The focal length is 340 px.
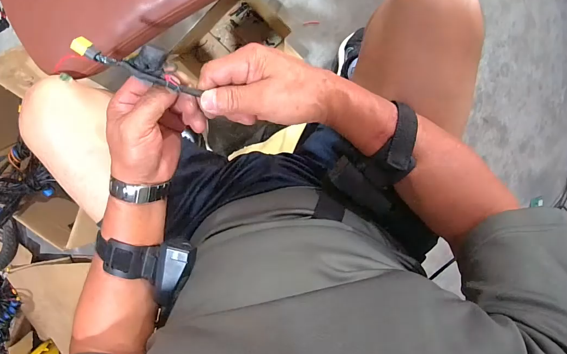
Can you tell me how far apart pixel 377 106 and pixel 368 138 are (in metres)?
0.030

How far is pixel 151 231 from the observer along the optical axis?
1.033 feet

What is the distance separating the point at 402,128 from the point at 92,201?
0.368m

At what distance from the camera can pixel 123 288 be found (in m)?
0.296

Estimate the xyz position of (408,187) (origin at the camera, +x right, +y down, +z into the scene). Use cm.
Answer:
(12.3, 1.2, 31.1)

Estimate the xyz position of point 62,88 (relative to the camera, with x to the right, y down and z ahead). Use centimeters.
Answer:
(-25.7, -10.4, 32.2)

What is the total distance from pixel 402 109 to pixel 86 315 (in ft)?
1.235

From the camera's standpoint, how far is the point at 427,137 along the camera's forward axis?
0.296 meters

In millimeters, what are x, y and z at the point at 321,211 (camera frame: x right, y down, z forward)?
(41, 37, 357)

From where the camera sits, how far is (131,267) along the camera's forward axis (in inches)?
11.61

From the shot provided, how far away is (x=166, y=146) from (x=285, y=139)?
296 mm

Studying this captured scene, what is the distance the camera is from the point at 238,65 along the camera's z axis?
0.900ft

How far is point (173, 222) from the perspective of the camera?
405 mm

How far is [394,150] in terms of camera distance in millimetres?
290

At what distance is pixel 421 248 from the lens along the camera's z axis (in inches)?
16.05

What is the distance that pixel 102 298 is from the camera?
0.955ft

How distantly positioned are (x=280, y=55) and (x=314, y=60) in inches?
20.99
